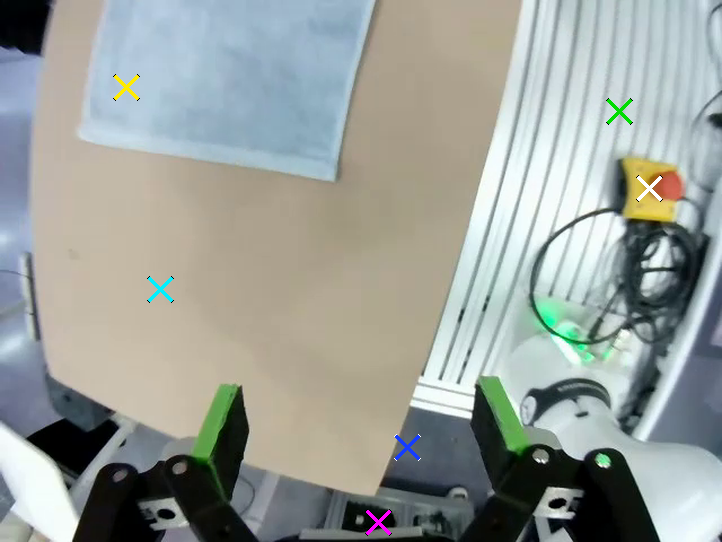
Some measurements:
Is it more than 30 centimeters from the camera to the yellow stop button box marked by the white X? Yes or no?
yes
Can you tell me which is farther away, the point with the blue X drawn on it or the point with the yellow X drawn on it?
the point with the blue X drawn on it
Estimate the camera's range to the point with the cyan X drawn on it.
47.8 centimeters
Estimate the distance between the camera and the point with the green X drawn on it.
45.3 centimeters
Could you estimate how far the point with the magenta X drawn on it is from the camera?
148.6 centimeters
